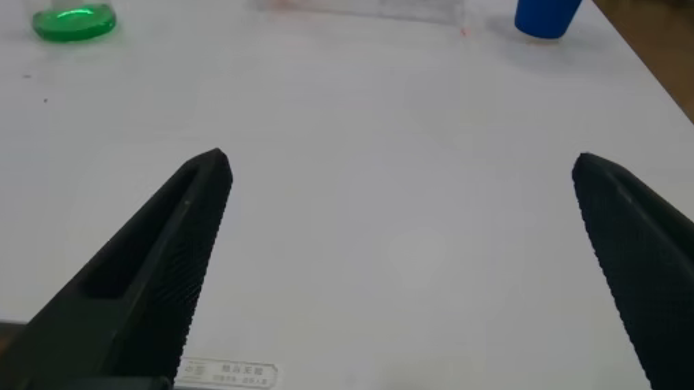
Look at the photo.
How far does the spot at (538,389) lie from the point of view of this shot? A rough figure will do. Answer in a sentence. -> The spot at (538,389) sits about 22 cm away.
How far from the camera would you say the spot at (65,241) is? A rough figure will do. Tell me briefly. -> Approximately 27 cm.
Distance from the spot at (550,173) to the spot at (534,301)? A rough figure will do. Tell me briefly. -> Close to 12 cm.
From where this photo was taken, how far away is the spot at (163,173)? A rough figure will do. Tell me briefly. -> About 32 cm.
Give the 3D distance separating the spot at (163,173) and the spot at (178,383). A rough figure will do. Tell me briefly. -> 15 cm or so.
Is the spot at (534,301) nearer the camera than the spot at (550,173) is? (yes/no) -> Yes.
